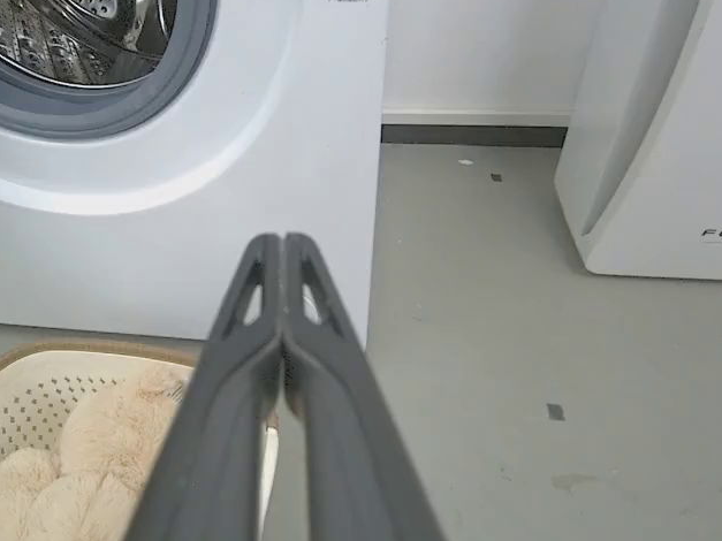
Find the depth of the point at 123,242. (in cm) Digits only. 58
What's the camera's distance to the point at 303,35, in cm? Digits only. 42
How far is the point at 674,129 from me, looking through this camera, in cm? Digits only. 66
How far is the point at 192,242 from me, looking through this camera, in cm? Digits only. 58
